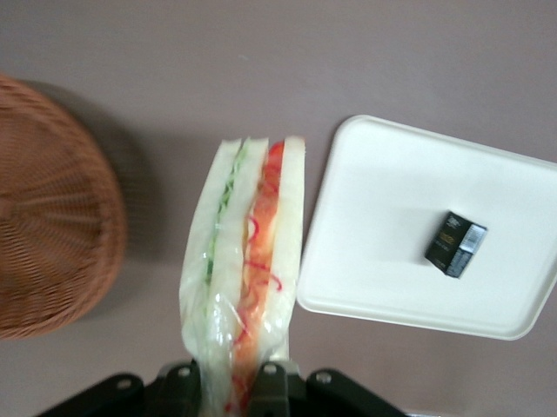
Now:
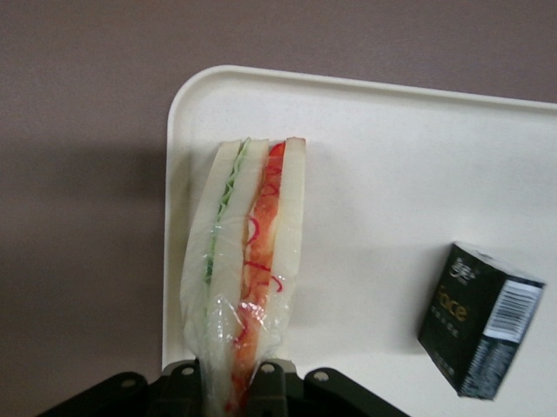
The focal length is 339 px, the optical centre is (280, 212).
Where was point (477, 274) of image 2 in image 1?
[461, 224]
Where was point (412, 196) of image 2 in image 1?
[434, 185]
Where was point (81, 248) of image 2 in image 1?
hidden
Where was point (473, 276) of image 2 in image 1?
[459, 225]
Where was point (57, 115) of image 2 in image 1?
[280, 124]
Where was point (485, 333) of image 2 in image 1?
[460, 247]
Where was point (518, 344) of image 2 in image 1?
[472, 253]
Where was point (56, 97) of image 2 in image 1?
[281, 116]
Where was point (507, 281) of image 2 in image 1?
[472, 225]
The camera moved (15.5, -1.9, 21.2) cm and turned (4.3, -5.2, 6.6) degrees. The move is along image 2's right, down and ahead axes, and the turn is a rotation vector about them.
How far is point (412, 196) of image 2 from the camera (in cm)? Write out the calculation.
In image 1: (434, 185)
Lens distortion: small
With the camera's turn undone = (434, 185) rotated by (-4.3, 5.2, -6.6) degrees = (469, 190)
Shift in x = 469 - 412 = 57 px
Pixels from centre = 469 - 280 = 189 px
Depth = (focal length · move right - pixels from centre · move ahead) / shift = (339 · 15.5 - 189 · 21.2) / 57 = (5254.5 - 4006.8) / 57 = 1247.7 / 57 = 21.9 cm
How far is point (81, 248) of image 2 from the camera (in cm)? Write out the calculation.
In image 1: hidden, so can't triangulate
Estimated depth ≈ 21.2 cm
